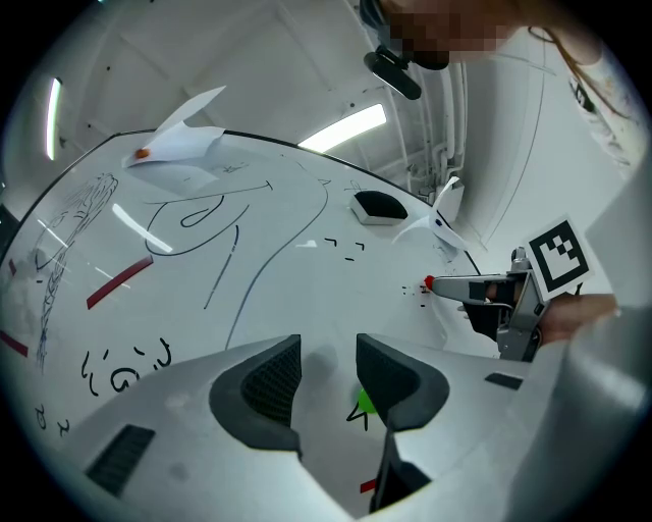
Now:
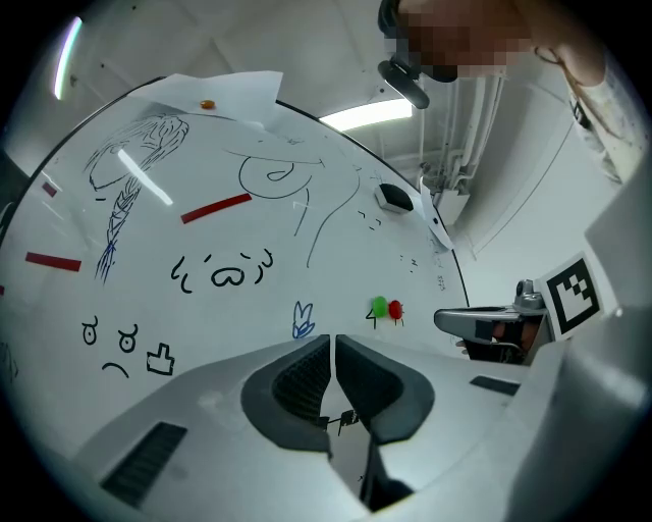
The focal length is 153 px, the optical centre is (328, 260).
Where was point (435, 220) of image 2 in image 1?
[438, 222]
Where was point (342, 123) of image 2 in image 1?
[321, 146]
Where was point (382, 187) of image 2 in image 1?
[358, 196]
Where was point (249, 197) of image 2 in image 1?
[151, 258]
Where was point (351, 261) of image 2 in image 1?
[313, 327]
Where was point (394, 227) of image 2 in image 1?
[386, 244]
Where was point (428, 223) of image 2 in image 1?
[432, 229]
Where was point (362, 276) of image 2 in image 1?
[334, 349]
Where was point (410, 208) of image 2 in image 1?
[403, 216]
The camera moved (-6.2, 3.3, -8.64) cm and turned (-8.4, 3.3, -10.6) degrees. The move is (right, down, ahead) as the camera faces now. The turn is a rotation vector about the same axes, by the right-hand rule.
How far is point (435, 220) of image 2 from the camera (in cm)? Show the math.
Same point in image 1: (438, 222)
Lens distortion: too large to triangulate
Depth by eye ≈ 55.8 cm
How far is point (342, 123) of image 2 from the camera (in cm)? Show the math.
Same point in image 1: (321, 146)
Lens distortion: too large to triangulate
Depth by eye ≈ 113.9 cm
